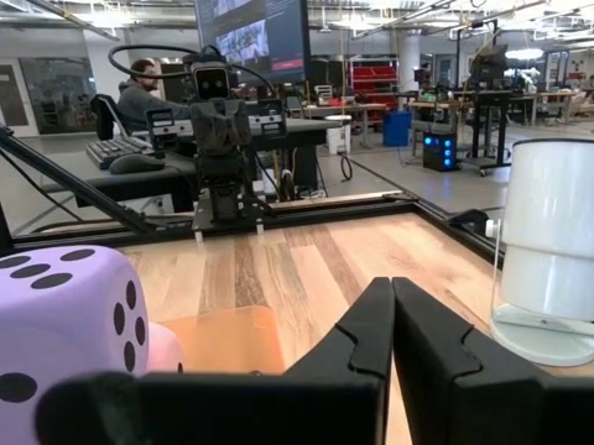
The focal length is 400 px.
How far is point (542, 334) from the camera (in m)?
0.395
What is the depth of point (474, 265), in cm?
58.3
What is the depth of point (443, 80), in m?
5.409
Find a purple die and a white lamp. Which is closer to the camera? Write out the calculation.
Purple die: pixel (51, 308), depth ~ 18.2 cm
White lamp: pixel (563, 229), depth ~ 33.1 cm
Depths: 18.2 < 33.1
Answer: purple die
